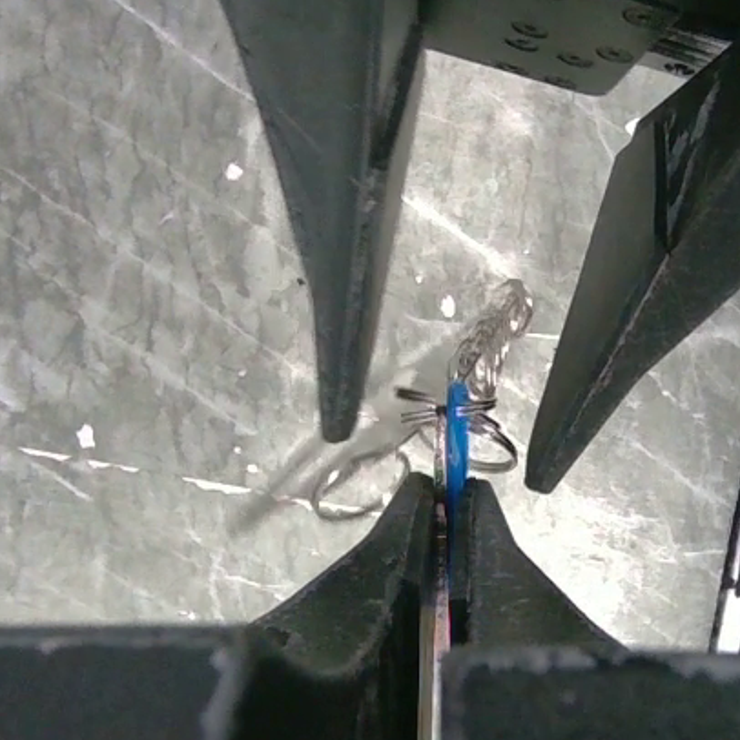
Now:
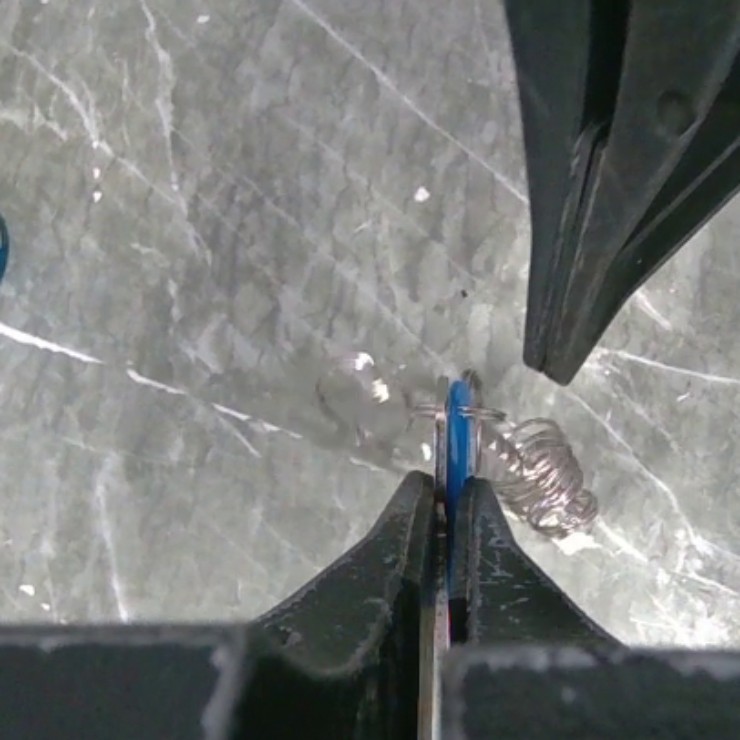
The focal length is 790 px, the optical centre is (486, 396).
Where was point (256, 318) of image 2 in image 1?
[55, 339]
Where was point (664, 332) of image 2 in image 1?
[523, 298]
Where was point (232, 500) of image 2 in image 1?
[65, 554]
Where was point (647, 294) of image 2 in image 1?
[501, 258]
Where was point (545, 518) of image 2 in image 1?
hidden
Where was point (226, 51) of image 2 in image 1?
out of view
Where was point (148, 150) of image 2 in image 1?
out of view
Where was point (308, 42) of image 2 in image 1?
out of view
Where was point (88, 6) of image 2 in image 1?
out of view
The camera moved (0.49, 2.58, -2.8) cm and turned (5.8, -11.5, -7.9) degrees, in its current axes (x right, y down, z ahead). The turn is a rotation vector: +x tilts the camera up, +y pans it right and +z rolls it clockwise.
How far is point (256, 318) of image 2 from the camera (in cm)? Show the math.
Match in image 1: (55, 339)
Lens distortion: small
With the camera's turn undone = (55, 339) rotated by (-5.8, 11.5, 7.9) degrees = (249, 377)
Disparity in y = 377 − 318 = 59 px
Pixels from centre = 377 − 396 = -19 px
Depth = (focal length × move down − pixels from centre × move ahead) / disparity = (790 × 2.58 − (-19) × (-2.8)) / 59 = (2038.2 − 53.2) / 59 = 1985 / 59 = 33.6 cm
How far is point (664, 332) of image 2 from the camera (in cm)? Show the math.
Match in image 1: (523, 298)
Lens distortion: small
With the camera's turn undone = (523, 298) rotated by (-5.8, 11.5, 7.9) degrees = (692, 394)
Disparity in y = 394 − 332 = 62 px
Pixels from centre = 394 − 396 = -2 px
Depth = (focal length × move down − pixels from centre × move ahead) / disparity = (790 × 2.58 − (-2) × (-2.8)) / 62 = (2038.2 − 5.6) / 62 = 2032.6 / 62 = 32.8 cm
